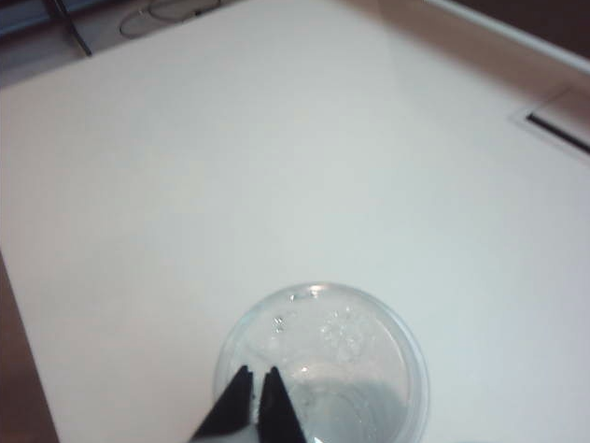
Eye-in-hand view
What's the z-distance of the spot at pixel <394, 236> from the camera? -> Around 16.3 inches
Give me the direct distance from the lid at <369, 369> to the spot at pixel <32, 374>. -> Around 12.2 inches
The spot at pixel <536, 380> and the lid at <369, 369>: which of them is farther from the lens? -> The spot at pixel <536, 380>
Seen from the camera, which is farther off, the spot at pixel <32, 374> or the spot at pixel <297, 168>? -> The spot at pixel <297, 168>
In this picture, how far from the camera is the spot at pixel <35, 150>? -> Around 21.7 inches
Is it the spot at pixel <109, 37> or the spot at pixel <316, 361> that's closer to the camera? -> The spot at pixel <316, 361>
